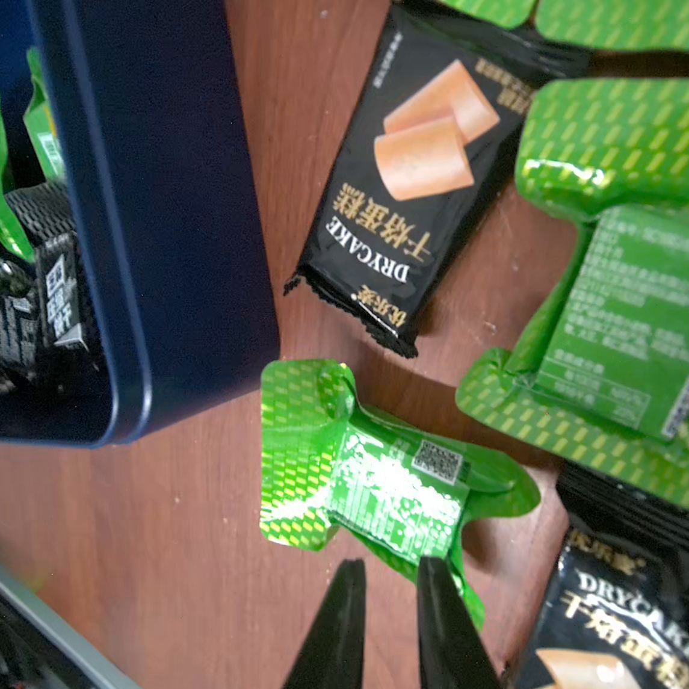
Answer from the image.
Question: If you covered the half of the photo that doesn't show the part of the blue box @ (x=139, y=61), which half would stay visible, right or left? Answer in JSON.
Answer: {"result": "left"}

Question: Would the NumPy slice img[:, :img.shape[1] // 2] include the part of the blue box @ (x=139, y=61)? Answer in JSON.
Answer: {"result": "yes"}

